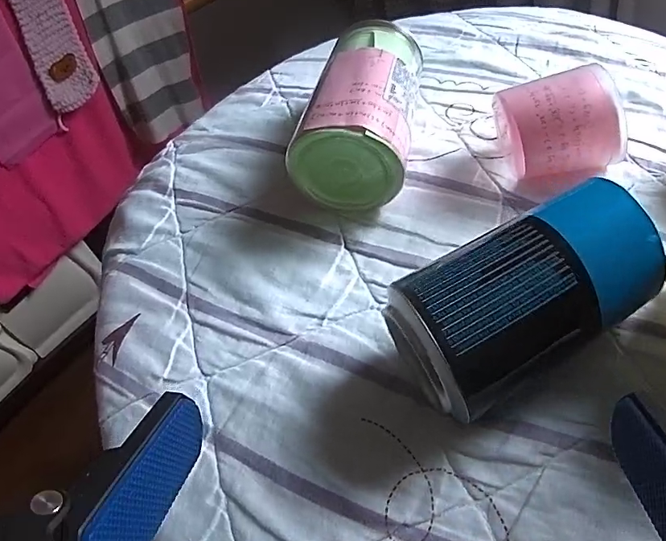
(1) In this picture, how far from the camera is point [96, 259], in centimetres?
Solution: about 107.3 centimetres
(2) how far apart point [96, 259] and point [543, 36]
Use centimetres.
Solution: about 103.3 centimetres
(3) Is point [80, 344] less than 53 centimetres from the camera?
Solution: no
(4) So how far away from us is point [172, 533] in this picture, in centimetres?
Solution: about 19.1 centimetres
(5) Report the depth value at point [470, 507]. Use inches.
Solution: about 6.9 inches
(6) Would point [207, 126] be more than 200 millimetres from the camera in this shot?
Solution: yes
